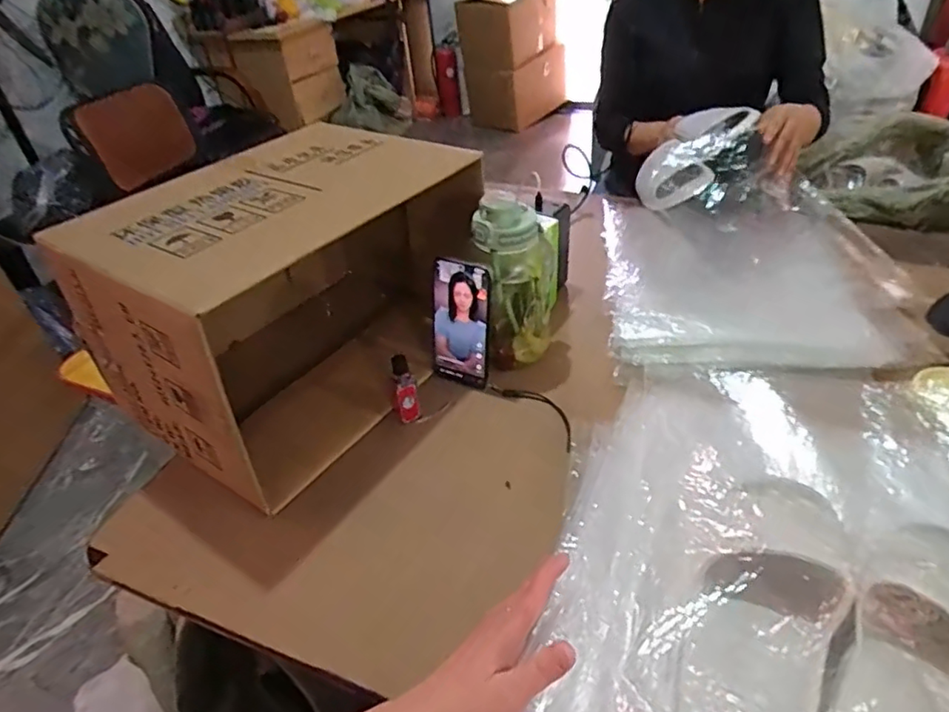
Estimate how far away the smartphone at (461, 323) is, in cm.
71.0
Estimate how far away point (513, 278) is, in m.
0.680
